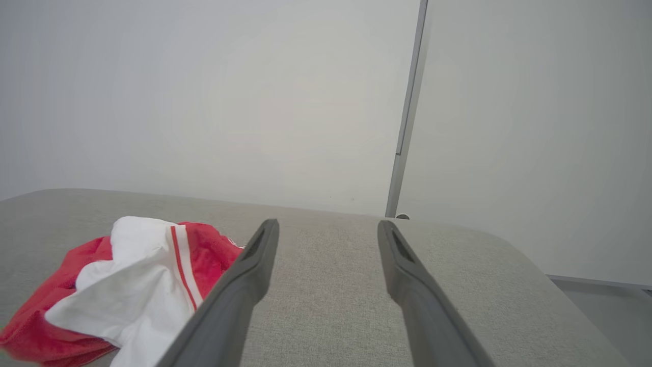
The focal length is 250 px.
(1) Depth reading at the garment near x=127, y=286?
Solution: 8.2 inches.
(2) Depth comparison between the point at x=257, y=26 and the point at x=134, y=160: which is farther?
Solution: The point at x=134, y=160.
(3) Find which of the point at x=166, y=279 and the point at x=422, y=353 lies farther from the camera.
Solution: The point at x=166, y=279.
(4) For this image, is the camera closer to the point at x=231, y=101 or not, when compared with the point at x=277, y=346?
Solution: No.
